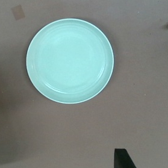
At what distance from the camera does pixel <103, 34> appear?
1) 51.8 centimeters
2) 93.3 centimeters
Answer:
1) 51.8 centimeters
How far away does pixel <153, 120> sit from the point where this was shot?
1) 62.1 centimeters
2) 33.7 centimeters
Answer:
1) 62.1 centimeters
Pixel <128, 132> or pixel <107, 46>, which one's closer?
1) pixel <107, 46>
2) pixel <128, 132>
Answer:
1) pixel <107, 46>
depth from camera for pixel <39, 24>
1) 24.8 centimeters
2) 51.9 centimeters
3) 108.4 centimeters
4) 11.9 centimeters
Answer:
2) 51.9 centimeters
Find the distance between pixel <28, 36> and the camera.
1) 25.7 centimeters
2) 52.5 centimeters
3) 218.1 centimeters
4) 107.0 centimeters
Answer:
2) 52.5 centimeters
